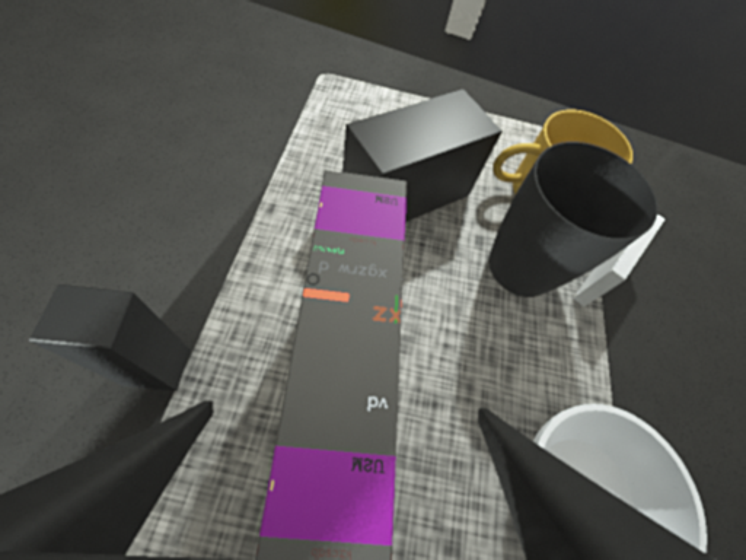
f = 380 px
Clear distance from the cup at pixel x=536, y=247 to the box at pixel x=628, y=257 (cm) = 1.3
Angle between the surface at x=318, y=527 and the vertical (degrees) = 90
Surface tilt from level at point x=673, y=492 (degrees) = 75
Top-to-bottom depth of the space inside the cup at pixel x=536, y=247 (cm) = 11.1
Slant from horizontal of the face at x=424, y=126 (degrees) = 0
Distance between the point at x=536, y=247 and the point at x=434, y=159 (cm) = 10.8
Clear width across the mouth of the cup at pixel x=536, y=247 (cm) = 8.9
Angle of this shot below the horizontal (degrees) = 61
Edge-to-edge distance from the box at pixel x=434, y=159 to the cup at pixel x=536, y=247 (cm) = 5.0
